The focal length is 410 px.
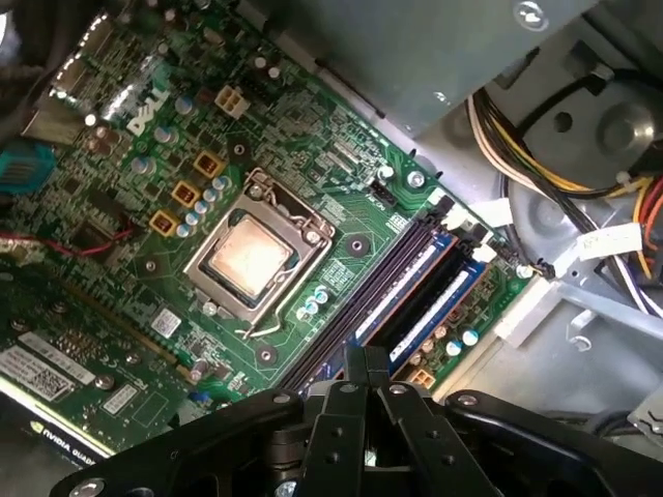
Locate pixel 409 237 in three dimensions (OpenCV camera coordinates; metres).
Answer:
(0.038, -0.007, 0.201)

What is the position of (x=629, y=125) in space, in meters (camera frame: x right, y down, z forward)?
(0.152, -0.065, 0.207)

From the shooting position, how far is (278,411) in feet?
0.353

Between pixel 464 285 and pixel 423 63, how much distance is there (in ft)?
0.323

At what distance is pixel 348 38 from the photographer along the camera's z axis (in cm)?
14.7

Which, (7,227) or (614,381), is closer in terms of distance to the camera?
(7,227)

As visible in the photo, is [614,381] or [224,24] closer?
[224,24]

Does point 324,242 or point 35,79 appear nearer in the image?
point 35,79

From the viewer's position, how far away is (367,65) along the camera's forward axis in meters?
0.158

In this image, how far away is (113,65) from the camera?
19.6 centimetres

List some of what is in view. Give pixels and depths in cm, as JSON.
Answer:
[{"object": "green motherboard", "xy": [136, 146], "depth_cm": 20.1}, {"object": "graphics card", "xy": [61, 384], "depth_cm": 15.4}]

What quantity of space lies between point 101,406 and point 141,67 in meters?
0.154

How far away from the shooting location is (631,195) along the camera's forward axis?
0.196 metres

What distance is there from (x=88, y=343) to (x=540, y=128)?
239mm

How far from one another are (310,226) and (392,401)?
0.350 feet

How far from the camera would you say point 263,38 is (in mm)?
193

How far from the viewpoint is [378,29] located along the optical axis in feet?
0.399

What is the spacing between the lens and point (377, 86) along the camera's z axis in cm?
17.2
